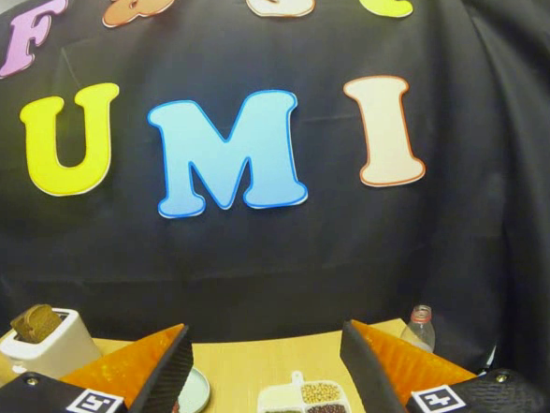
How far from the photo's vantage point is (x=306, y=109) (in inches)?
26.09

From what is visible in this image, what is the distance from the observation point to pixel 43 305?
0.444 metres

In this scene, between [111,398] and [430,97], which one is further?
[430,97]

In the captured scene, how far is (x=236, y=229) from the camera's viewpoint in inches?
26.05

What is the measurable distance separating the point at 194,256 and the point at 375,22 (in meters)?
0.873

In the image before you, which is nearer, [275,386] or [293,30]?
[275,386]

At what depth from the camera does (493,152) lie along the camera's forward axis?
26.80 inches

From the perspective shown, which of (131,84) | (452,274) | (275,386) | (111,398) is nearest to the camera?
(111,398)

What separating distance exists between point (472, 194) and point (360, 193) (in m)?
0.338

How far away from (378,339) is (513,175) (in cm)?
82.8

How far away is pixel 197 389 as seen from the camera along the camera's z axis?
0.460 m

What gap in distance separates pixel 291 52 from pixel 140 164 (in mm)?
478

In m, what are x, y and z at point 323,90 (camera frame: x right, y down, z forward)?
(0.118, -0.314, 0.666)

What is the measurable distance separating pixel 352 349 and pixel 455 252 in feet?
2.422

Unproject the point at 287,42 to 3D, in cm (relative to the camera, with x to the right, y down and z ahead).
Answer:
(3.6, -47.0, 65.8)

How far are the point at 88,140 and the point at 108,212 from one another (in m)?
0.204

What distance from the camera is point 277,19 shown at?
65.6 centimetres

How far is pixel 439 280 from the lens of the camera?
707 millimetres

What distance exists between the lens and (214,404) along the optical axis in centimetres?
42.7

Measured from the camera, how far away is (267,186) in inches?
25.91

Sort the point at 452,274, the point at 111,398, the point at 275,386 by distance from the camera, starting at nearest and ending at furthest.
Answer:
the point at 111,398, the point at 275,386, the point at 452,274

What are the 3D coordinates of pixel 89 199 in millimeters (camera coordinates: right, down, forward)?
(-445, -17, 625)
